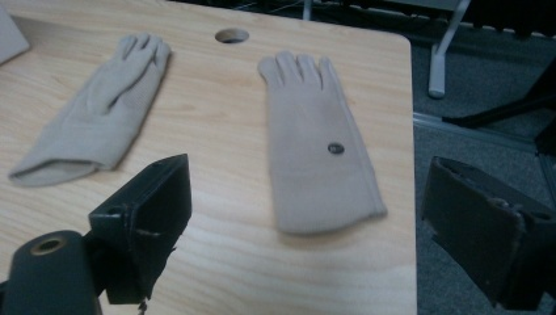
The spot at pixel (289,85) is 0.7 in above the tabletop.
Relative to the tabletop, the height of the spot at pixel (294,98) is 0.7 in.
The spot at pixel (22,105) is 0.0 in above the tabletop.
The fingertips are 4.2 in off the tabletop.
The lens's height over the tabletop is 7.6 in.
